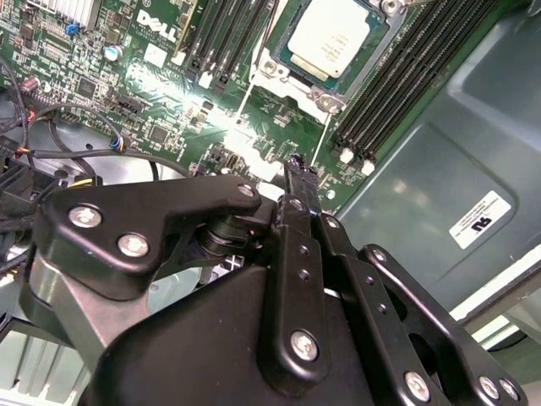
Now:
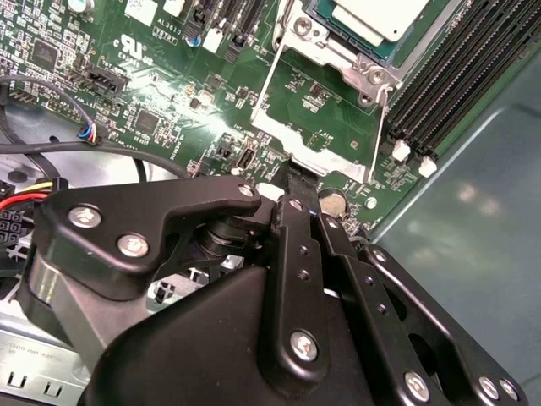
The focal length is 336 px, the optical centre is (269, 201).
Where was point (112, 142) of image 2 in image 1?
[133, 149]
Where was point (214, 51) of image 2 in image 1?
[206, 87]
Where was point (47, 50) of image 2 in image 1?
[88, 84]
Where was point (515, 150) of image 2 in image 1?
[424, 156]
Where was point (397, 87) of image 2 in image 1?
[342, 109]
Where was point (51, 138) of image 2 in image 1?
[87, 145]
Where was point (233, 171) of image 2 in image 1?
[223, 170]
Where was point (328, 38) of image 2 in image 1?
[288, 76]
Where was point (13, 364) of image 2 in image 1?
hidden
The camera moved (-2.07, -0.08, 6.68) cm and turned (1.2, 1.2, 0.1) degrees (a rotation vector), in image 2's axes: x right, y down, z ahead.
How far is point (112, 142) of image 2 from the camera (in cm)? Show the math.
Match in image 1: (133, 149)
Lens distortion: small
Corrected for the turn = (133, 149) rotated by (-1.2, -1.2, -0.1) degrees = (125, 156)
Disparity in y = 156 - 142 = 14 px
Pixels from centre = 156 - 201 = -45 px
Depth = (focal length * move down - pixels from centre * move ahead) / disparity = (336 * (-0.08) - (-45) * 6.68) / 14 = (-26.88 - (-300.6)) / 14 = 273.72 / 14 = 19.6 cm
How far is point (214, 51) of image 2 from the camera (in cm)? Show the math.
Match in image 1: (206, 87)
Lens distortion: small
Corrected for the turn = (206, 87) rotated by (-1.2, -1.2, -0.1) degrees = (199, 94)
Disparity in y = 94 - 51 = 43 px
Pixels from centre = 94 - 201 = -107 px
Depth = (focal length * move down - pixels from centre * move ahead) / disparity = (336 * (-0.08) - (-107) * 6.68) / 43 = (-26.88 - (-714.76)) / 43 = 687.88 / 43 = 16.0 cm
